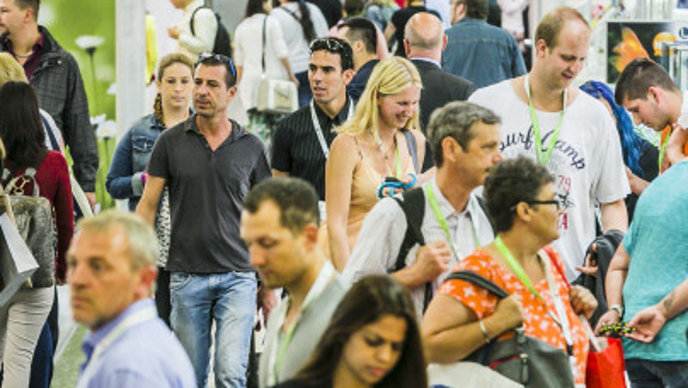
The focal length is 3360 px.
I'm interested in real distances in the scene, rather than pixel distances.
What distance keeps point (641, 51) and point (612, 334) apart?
756 inches

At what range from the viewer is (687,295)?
10.5m

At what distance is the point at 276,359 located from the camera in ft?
25.2

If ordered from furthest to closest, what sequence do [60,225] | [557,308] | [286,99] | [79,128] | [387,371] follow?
[286,99] → [79,128] → [60,225] → [557,308] → [387,371]

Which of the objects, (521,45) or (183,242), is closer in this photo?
(183,242)

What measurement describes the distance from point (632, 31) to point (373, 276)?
2309 centimetres

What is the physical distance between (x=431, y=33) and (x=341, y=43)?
334 centimetres

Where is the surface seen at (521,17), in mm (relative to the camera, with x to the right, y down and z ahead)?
(2564, -2540, 48461)

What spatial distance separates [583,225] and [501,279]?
11.9 ft

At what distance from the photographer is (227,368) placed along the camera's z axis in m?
13.6

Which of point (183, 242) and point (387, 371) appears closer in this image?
point (387, 371)

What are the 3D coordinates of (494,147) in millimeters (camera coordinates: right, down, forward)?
(433, -135, 9669)

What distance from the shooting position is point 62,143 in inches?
642

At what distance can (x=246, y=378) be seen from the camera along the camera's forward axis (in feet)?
46.4

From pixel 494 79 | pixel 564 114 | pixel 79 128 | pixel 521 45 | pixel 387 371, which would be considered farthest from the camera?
pixel 521 45

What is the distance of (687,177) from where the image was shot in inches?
423

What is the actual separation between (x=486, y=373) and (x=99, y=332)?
68.1 inches

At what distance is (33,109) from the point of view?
14.3m

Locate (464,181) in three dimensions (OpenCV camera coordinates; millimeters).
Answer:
(346, -37, 9686)

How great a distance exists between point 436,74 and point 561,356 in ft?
30.3

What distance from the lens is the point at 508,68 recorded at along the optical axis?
2235 cm

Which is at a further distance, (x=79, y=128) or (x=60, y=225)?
(x=79, y=128)

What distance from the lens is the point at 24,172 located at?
47.3 feet
